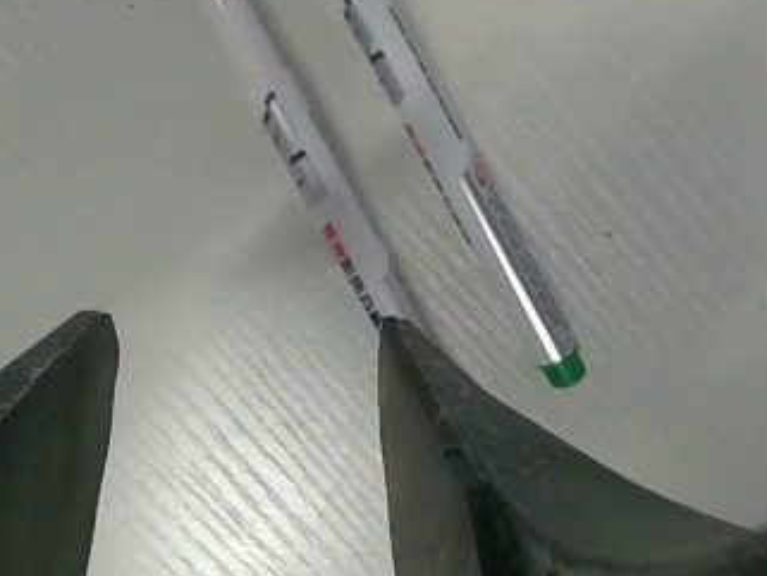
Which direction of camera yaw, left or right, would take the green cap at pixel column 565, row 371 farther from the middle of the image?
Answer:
Left.
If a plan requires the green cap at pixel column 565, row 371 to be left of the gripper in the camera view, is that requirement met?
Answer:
No.
